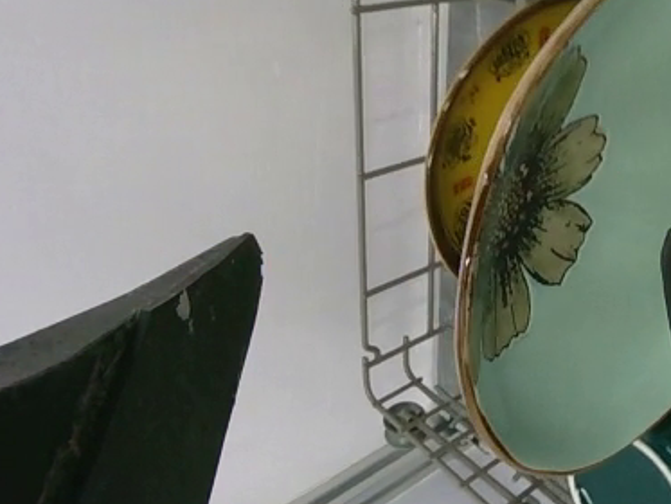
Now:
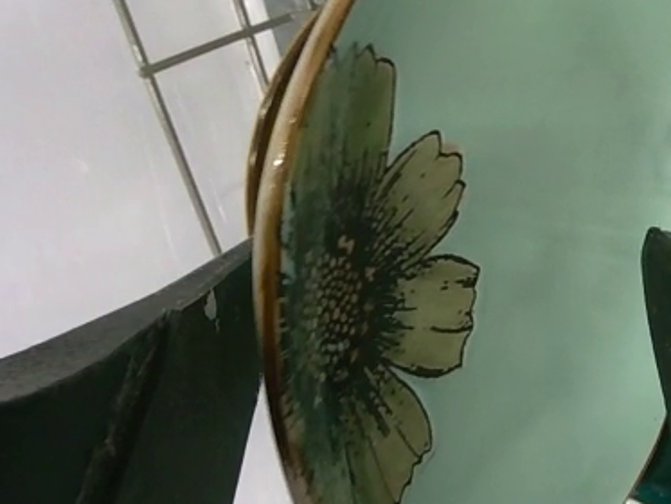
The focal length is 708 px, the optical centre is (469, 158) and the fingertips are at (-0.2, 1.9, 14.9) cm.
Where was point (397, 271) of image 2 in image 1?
[544, 201]
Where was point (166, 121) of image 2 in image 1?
[357, 53]
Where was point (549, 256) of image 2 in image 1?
[640, 234]
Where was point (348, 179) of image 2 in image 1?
[538, 128]
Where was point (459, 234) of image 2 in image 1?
[587, 192]
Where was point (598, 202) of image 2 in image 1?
out of view
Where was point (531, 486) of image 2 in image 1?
[578, 390]
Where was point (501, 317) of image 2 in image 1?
[594, 262]
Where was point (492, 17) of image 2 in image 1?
[658, 50]
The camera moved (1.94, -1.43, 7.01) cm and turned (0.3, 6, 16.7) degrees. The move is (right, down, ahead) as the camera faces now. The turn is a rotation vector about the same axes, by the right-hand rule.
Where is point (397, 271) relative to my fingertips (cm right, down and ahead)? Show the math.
In image 1: (544, 201)
Lens distortion: small
With the camera's turn undone = (544, 201) rotated by (-0.3, -6, -16.7) degrees = (480, 192)
Shift in x = 480 - 397 = 83 px
Pixels from centre = 480 - 469 = 11 px
Depth = (focal length * move right - pixels from centre * move ahead) / shift = (708 * 1.94 - 11 * 7.01) / 83 = (1373.52 - 77.11) / 83 = 1296.41 / 83 = 15.6 cm
Right of the camera = (x - centre x) * depth / focal length = (397 - 469) * 15.6 / 708 = -1.6 cm
Down from the camera = (y - centre y) * depth / focal length = (271 - 158) * 15.6 / 708 = 2.5 cm
From the fingertips = (right, down, depth) - fingertips = (-1.6, 2.5, 15.6) - (-0.2, 1.9, 14.9) = (-1.4, 0.6, 0.7) cm
Between the fingers? yes
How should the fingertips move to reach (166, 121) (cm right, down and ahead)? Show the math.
In image 1: (357, 53)
Lens distortion: small
With the camera's turn undone = (357, 53) rotated by (-0.3, -6, -16.7) degrees = (255, 103)
Shift in x = 255 - 166 = 89 px
Pixels from centre = 255 - 469 = -214 px
Depth = (focal length * move right - pixels from centre * move ahead) / shift = (708 * 1.94 - (-214) * 7.01) / 89 = (1373.52 - (-1500.14)) / 89 = 2873.66 / 89 = 32.3 cm
Right of the camera = (x - centre x) * depth / focal length = (166 - 469) * 32.3 / 708 = -13.8 cm
Down from the camera = (y - centre y) * depth / focal length = (121 - 158) * 32.3 / 708 = -1.7 cm
From the fingertips = (right, down, depth) - fingertips = (-13.8, -1.7, 32.3) - (-0.2, 1.9, 14.9) = (-13.6, -3.6, 17.4) cm
Between the fingers? no
